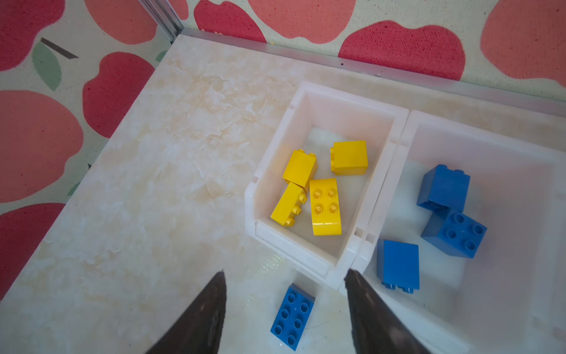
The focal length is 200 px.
Prompt: Based on the image, should the gripper go right or left to steer clear of the yellow lego @ 325,205?
Response: Left.

Prompt: Considering only the vertical axis of the image, is the yellow brick @ 287,208 down or up from the blue oblong lego @ 289,323?
Response: Up.

Prompt: From the yellow brick @ 287,208, in which camera directions and by how much does the yellow lego @ 325,205 lie? Left/right, up/down, forward/back please. Give it in millimetres.
Response: Right 42 millimetres, up 6 millimetres, back 16 millimetres.

